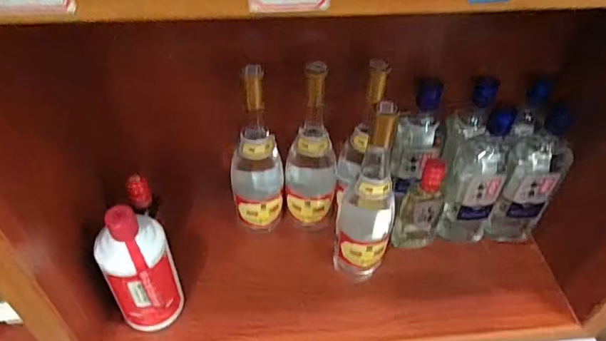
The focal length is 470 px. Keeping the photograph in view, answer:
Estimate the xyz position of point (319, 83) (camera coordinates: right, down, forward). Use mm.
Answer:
(20, -104, 563)

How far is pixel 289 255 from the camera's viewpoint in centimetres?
72.9

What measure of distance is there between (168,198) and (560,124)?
56.2 centimetres

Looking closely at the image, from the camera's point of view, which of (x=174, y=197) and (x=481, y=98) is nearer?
(x=481, y=98)

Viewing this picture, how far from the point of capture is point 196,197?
0.745 meters

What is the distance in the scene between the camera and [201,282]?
0.679 metres

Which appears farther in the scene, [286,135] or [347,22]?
[286,135]

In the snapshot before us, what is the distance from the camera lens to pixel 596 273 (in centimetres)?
59.9

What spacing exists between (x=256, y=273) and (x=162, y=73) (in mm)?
318

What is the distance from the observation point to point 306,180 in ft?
3.092

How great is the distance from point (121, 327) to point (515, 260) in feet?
1.821

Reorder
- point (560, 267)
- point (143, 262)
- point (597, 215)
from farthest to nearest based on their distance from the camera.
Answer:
1. point (560, 267)
2. point (597, 215)
3. point (143, 262)

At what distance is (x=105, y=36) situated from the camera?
0.548m

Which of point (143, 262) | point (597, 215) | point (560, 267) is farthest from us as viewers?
point (560, 267)

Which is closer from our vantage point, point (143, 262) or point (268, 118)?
point (143, 262)

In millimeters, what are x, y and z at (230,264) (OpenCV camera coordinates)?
(-108, 140, 706)

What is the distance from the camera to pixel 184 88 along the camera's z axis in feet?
2.071

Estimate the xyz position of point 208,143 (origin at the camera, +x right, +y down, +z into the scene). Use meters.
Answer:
(-0.137, -0.040, 0.684)

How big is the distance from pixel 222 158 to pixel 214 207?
0.087 meters

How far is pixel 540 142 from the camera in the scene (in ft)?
2.128

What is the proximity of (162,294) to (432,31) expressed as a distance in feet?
1.635

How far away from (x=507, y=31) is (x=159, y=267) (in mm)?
526

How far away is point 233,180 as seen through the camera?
0.663 metres
